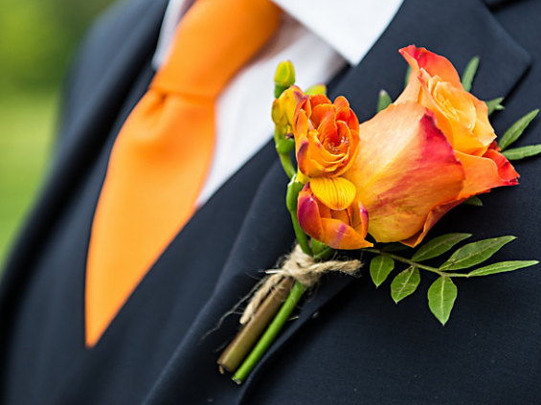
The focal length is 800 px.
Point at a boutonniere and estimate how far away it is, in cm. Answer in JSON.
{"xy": [382, 192], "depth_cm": 24.8}
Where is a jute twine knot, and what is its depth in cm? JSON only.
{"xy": [299, 274], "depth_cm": 28.0}
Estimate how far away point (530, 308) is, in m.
0.271
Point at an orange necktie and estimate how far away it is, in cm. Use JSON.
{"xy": [169, 146], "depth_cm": 38.0}
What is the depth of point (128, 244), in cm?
37.0
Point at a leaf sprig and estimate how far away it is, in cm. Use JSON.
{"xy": [445, 271], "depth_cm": 26.9}
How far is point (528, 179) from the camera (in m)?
0.281
